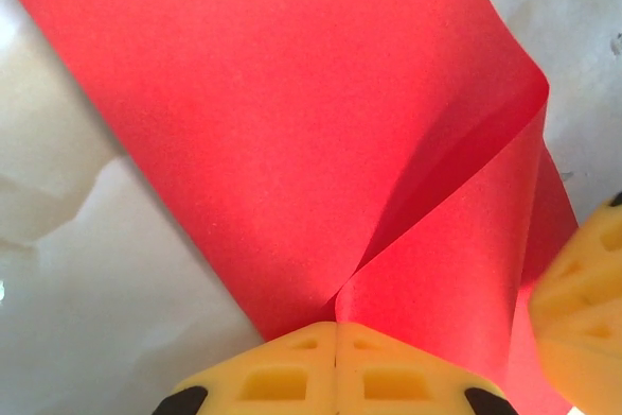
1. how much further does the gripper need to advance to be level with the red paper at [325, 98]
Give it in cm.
Still 2.1 centimeters.
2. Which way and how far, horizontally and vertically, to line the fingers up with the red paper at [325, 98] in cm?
You'd go 0.2 centimeters to the left and 5.0 centimeters up.
